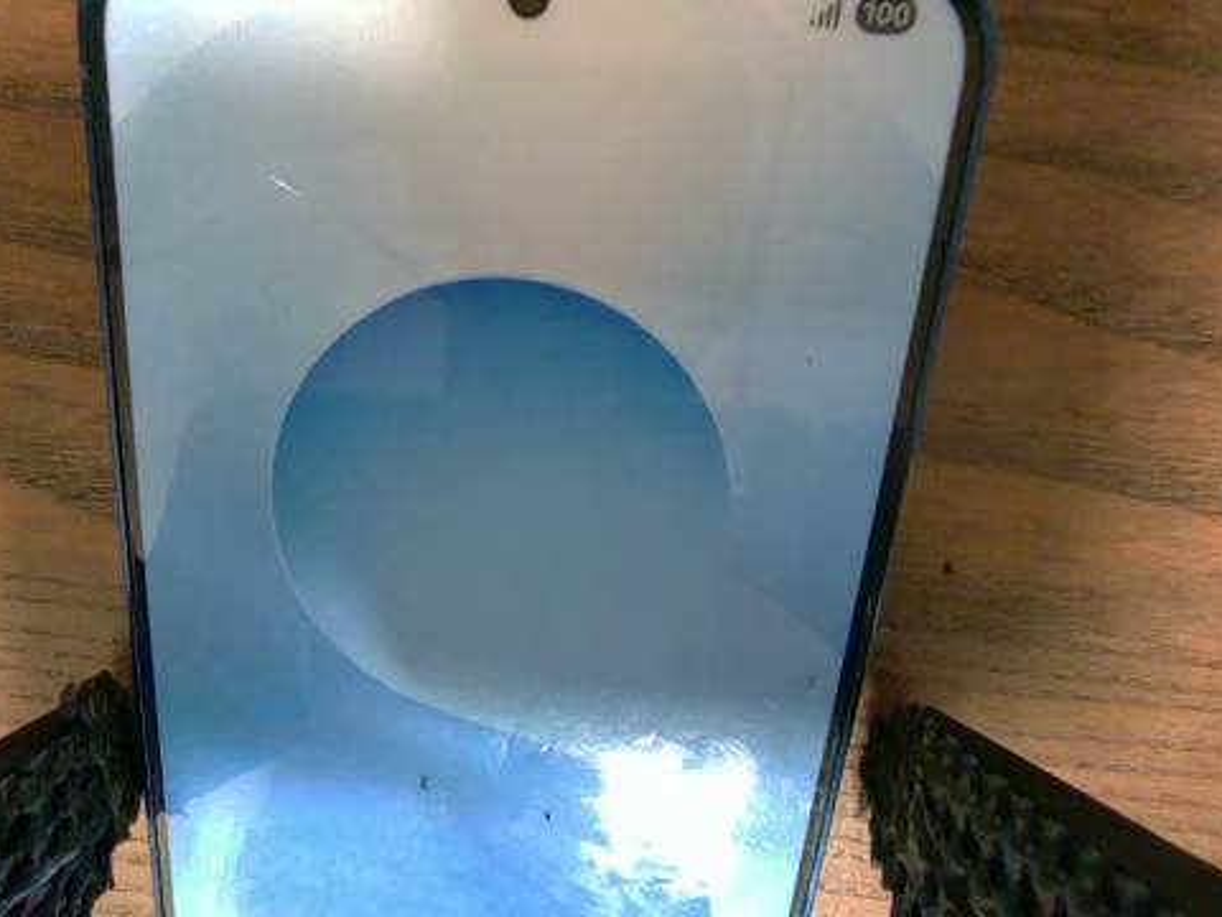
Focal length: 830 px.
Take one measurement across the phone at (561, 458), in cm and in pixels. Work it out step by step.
Real span ≈ 7.6 cm
Edge pixels: (118, 458), (907, 458)
Span in pixels = 907 - 118 = 789 px
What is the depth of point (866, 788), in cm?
9.8
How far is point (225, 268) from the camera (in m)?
0.074
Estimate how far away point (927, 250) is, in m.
0.073
